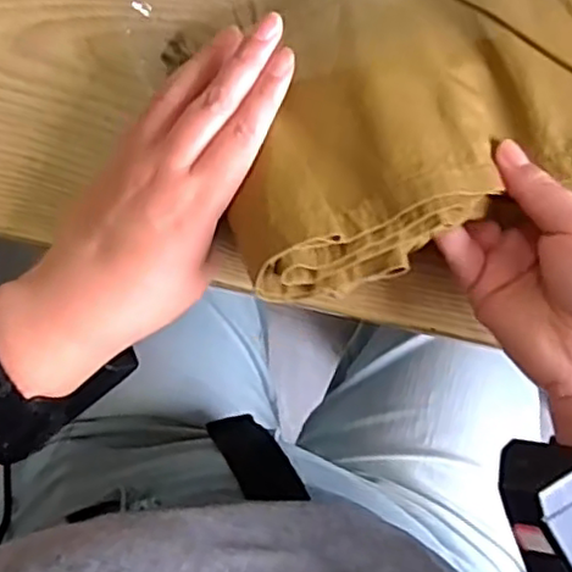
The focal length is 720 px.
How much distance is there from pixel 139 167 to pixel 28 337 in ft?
0.281

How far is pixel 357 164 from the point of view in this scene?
30.3 cm

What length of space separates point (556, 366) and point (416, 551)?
0.138m

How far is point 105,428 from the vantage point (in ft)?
1.765

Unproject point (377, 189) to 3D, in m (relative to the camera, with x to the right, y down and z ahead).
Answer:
(0.039, -0.041, 0.299)

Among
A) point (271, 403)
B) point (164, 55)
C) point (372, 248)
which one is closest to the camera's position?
point (372, 248)

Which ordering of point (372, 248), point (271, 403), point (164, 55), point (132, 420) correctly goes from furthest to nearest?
point (271, 403) → point (132, 420) → point (164, 55) → point (372, 248)

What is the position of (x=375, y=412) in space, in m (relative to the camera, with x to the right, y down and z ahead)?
(0.070, 0.097, 0.570)

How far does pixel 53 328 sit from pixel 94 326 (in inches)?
0.67

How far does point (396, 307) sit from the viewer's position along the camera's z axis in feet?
1.184

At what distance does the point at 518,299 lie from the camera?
31.8 cm

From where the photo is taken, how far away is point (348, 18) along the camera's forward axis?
33.2 cm

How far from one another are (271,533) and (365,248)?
5.03 inches

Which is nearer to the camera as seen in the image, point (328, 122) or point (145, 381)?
point (328, 122)

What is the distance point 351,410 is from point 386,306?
24.6 centimetres

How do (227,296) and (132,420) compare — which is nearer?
(132,420)

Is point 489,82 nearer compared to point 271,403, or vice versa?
point 489,82

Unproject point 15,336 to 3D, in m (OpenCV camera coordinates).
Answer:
(-0.114, 0.020, 0.306)

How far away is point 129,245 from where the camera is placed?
0.991ft

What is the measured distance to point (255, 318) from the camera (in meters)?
0.652

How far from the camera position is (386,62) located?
1.056 feet

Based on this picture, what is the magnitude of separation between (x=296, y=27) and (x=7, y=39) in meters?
0.166

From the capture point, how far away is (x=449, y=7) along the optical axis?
32.9 centimetres
